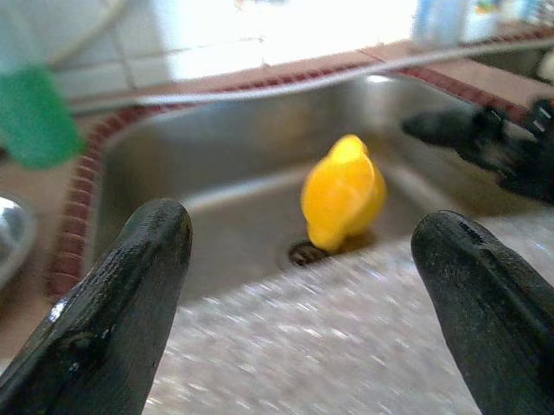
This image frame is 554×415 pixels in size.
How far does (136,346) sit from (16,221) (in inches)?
7.73

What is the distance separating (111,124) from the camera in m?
0.396

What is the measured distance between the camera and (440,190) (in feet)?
1.472

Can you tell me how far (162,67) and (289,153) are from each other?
21.0 cm

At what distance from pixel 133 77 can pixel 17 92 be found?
8.13 inches

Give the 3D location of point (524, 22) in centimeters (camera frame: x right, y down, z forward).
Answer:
(42.9, -32.6, 60.2)

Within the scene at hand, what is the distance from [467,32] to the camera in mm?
512

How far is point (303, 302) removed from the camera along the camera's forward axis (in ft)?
0.510

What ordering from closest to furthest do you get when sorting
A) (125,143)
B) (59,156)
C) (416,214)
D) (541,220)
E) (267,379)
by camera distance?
(267,379) → (541,220) → (59,156) → (125,143) → (416,214)

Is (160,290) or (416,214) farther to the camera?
(416,214)

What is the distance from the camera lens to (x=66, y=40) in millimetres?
417

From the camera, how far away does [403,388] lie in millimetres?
124

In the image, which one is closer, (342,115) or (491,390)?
(491,390)

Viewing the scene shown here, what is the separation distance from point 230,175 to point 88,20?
0.832 feet

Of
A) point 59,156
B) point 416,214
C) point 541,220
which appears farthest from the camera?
point 416,214

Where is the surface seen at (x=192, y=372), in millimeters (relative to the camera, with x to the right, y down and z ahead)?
(-34, 65, 136)

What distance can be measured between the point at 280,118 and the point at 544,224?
34.6cm

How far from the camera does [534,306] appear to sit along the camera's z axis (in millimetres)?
61

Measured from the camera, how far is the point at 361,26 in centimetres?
53.5

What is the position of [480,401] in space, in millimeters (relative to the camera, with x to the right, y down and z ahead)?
(43, 41, 73)

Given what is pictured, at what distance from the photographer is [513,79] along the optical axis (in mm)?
401

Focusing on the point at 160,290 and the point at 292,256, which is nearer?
the point at 160,290
